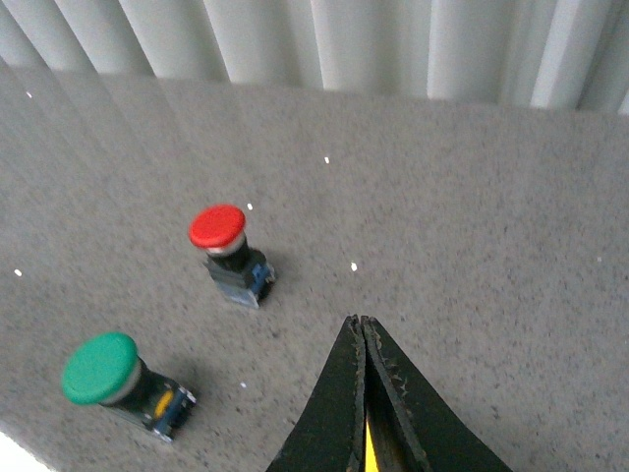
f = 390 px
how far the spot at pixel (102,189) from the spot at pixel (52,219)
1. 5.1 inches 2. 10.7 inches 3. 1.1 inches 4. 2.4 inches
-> 4. 2.4 inches
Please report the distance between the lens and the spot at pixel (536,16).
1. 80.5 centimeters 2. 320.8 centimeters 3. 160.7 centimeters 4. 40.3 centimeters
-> 4. 40.3 centimeters
